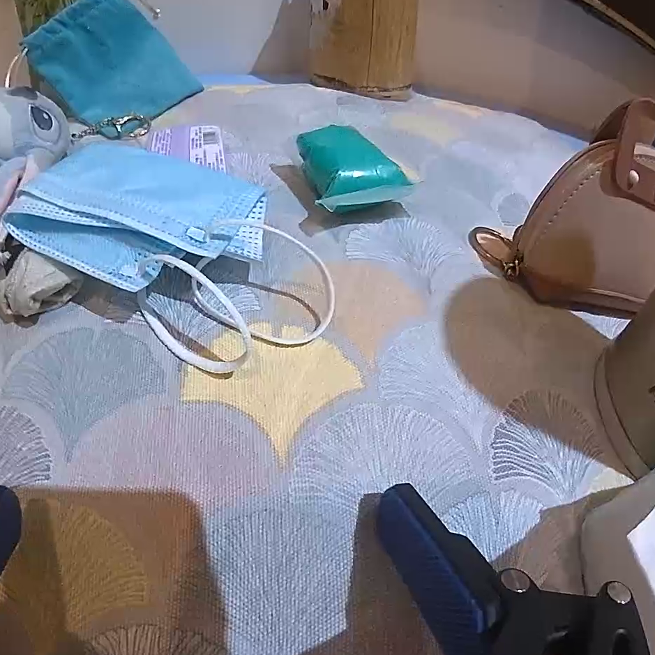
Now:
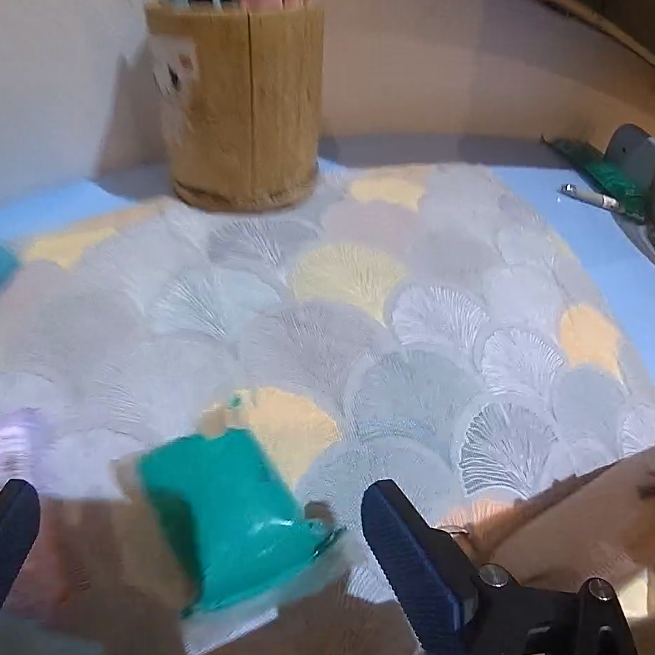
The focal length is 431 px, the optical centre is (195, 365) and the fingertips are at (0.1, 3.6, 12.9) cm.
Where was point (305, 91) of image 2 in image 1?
[405, 27]
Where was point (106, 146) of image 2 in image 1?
[264, 56]
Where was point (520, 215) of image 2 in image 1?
[554, 143]
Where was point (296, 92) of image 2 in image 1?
[399, 26]
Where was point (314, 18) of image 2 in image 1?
out of view
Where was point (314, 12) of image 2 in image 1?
out of view
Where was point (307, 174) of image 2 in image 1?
[403, 85]
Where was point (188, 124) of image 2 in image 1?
[330, 33]
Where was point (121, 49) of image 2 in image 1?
out of view
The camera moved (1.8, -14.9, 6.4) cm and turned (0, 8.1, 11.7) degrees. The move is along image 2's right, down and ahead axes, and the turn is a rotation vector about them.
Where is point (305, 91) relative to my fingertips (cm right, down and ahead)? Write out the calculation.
Match in image 1: (405, 27)
Lens distortion: too large to triangulate
Depth: about 17.3 cm
Right of the camera: about 5.3 cm
Down from the camera: about -13.3 cm
Offset = (right, down, depth) - fingertips = (5.3, -13.3, 17.3) - (0.1, 3.6, 12.9) = (5.2, -16.9, 4.4) cm
Between the fingers? no
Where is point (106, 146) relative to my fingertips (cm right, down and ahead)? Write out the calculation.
Match in image 1: (264, 56)
Lens distortion: too large to triangulate
Depth: about 26.0 cm
Right of the camera: about -6.0 cm
Down from the camera: about -14.8 cm
Offset = (right, down, depth) - fingertips = (-6.0, -14.8, 26.0) - (0.1, 3.6, 12.9) = (-6.1, -18.4, 13.1) cm
Between the fingers? no
